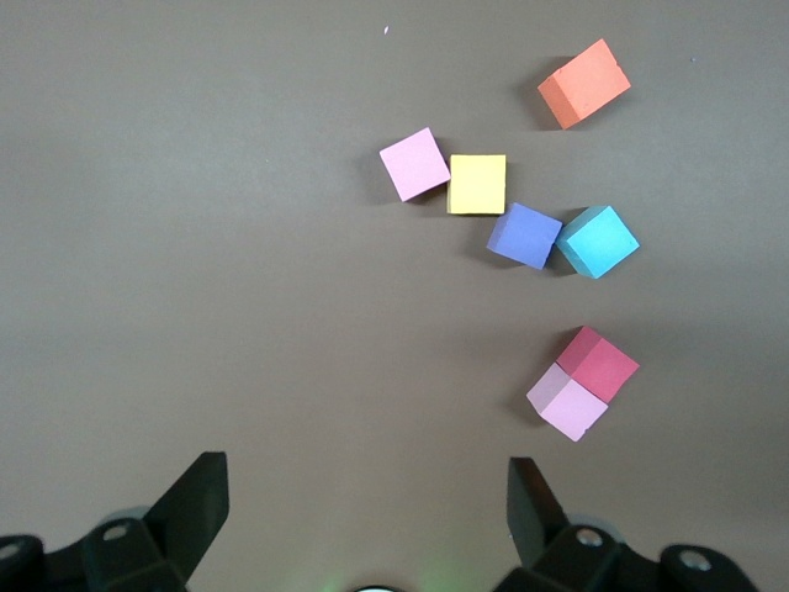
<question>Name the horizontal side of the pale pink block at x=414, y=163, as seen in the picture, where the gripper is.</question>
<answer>Left</answer>
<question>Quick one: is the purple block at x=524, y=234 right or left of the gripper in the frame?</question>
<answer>Right</answer>
